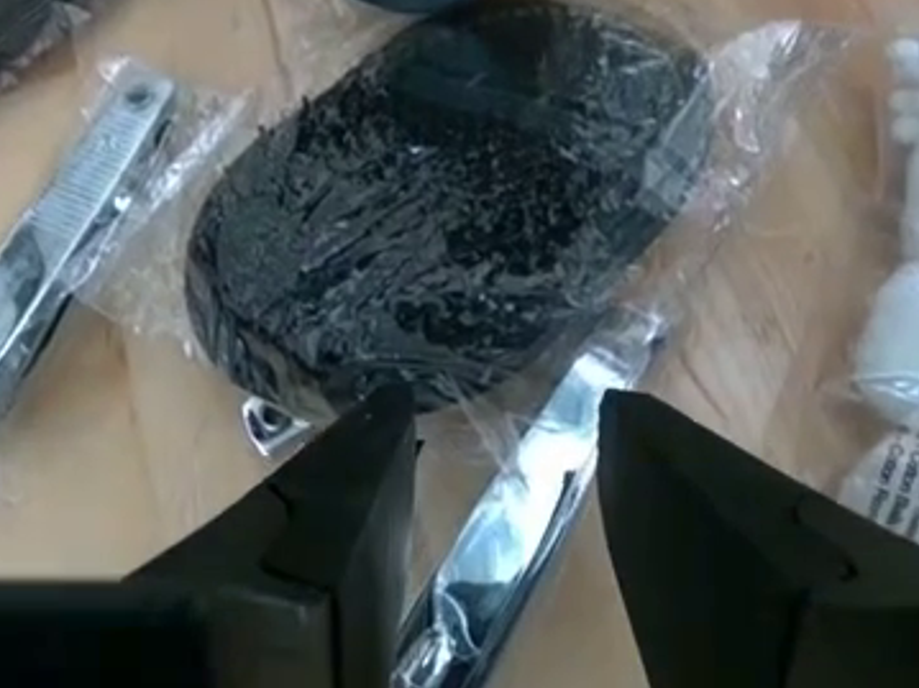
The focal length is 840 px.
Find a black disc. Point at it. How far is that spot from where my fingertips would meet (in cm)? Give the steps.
Where the fingertips would meet: at (508, 414), depth ≈ 10.9 cm
Black disc: at (441, 205), depth ≈ 12.8 cm
Ahead = object depth − fingertip depth = 12.8 − 10.9 = 1.9 cm
Right of the fingertips ≈ -0.8 cm
Down from the fingertips ≈ -2.9 cm
Total distance = √(ahead² + right² + down²) = √(1.9² + (-0.8)² + (-2.9)²) = 3.6 cm
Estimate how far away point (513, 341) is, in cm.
12.1
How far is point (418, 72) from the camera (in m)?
0.14
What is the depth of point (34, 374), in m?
0.15
